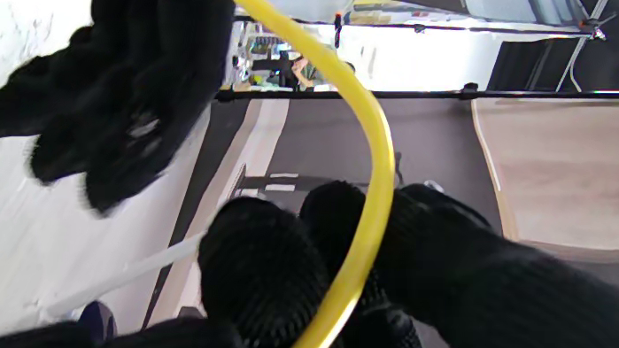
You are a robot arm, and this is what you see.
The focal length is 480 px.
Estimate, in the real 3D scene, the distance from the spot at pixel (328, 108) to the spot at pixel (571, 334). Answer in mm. 1088
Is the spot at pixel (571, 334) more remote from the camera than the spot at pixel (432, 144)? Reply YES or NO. NO
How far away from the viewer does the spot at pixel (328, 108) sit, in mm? 1131
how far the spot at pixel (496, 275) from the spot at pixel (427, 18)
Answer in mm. 1763
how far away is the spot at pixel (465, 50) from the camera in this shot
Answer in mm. 4449
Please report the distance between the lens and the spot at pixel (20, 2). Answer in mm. 385
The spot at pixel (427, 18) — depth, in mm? 1699
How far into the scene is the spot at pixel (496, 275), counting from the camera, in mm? 65
